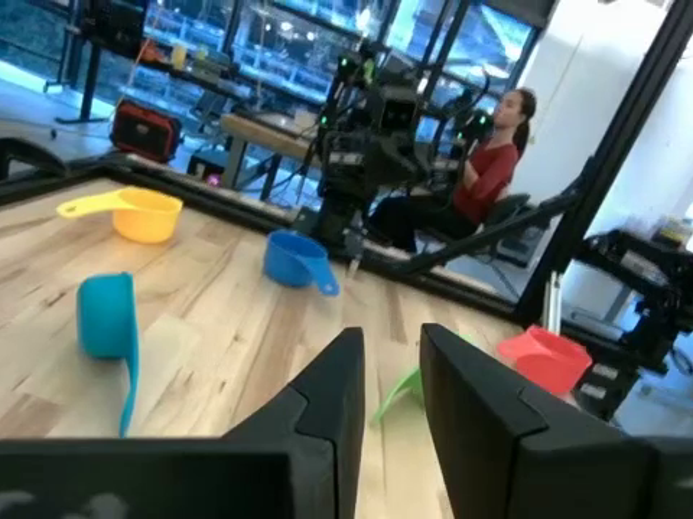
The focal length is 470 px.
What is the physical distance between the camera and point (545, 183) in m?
3.909

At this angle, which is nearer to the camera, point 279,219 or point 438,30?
point 279,219

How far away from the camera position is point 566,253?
758 mm

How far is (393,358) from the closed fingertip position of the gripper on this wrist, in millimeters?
434

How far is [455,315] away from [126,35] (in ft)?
12.906

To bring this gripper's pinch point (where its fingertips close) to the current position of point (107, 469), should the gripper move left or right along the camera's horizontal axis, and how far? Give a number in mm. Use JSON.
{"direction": "left", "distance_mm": 29}

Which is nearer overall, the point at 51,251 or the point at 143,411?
the point at 143,411

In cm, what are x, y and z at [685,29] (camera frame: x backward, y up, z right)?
(-66.8, 33.2, 48.8)

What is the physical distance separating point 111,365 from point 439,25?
4.142m

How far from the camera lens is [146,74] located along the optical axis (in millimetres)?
3893

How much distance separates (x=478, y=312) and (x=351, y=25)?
3.639 m

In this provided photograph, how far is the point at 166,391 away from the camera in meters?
0.347

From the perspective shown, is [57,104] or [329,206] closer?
[329,206]

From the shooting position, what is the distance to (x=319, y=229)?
0.757m

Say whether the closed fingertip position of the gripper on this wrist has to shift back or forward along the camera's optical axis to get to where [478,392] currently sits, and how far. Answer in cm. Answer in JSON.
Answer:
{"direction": "back", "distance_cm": 3.9}

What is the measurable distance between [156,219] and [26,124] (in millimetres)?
3562

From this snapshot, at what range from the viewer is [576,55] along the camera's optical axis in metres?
3.742

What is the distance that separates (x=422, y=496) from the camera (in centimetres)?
34.3

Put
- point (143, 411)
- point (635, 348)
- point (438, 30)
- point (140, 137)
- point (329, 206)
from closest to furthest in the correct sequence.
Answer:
point (143, 411)
point (329, 206)
point (635, 348)
point (140, 137)
point (438, 30)

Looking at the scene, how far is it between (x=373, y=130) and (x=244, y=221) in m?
0.272

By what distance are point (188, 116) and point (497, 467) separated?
4057mm

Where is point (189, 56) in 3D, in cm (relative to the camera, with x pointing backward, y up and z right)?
(-376.1, 163.1, -125.9)

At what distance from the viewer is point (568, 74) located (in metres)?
3.779

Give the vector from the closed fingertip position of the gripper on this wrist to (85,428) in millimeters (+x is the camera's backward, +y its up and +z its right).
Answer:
(-181, -86, -174)

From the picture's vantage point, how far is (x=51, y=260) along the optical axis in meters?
0.454

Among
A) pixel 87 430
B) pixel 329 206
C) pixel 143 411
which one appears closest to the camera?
pixel 87 430

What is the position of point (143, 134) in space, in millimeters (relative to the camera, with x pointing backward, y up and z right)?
(-3335, 890, -1447)
